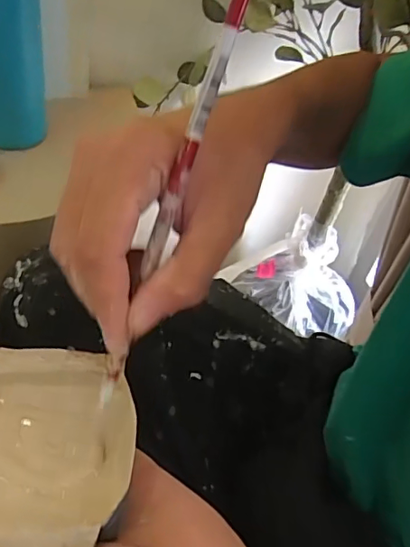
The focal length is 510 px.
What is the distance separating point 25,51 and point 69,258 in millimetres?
435

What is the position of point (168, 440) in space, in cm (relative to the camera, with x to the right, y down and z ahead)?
(-3.6, 14.8, 46.7)

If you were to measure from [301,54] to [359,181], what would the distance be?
42.8 centimetres

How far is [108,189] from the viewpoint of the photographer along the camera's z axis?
19.8 centimetres

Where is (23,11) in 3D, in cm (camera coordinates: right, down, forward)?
(-19.4, -27.9, 49.7)

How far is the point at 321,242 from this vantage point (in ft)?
2.894

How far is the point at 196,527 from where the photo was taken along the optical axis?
0.234 m

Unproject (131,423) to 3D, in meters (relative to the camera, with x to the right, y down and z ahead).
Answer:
(-0.038, 0.073, 0.253)

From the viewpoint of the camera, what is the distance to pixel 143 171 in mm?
203

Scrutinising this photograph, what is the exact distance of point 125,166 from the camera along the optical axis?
199 millimetres

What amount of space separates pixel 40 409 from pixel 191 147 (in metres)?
0.156

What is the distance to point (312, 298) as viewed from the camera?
92.9 centimetres

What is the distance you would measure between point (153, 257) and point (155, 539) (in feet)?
0.402

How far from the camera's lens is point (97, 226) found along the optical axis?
0.650 ft

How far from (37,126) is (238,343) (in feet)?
1.227

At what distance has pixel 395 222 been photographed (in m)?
0.666

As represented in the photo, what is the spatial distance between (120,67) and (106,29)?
71 mm

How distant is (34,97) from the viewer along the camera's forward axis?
23.37 inches
